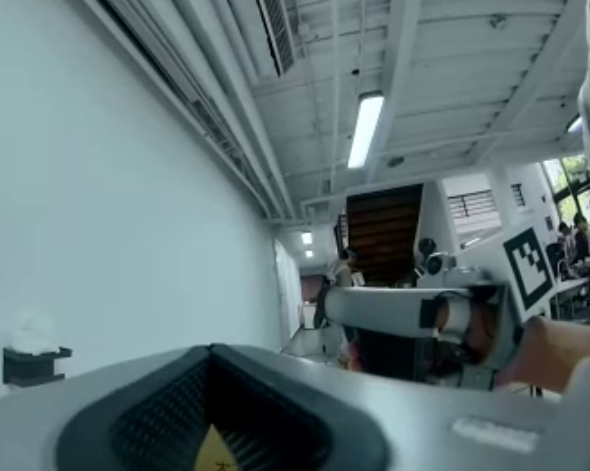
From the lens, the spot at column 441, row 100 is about 261.0 centimeters away.
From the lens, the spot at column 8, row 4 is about 38.9 centimeters away.
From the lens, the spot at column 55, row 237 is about 64.9 centimeters away.
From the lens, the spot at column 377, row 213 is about 449.2 centimeters away.
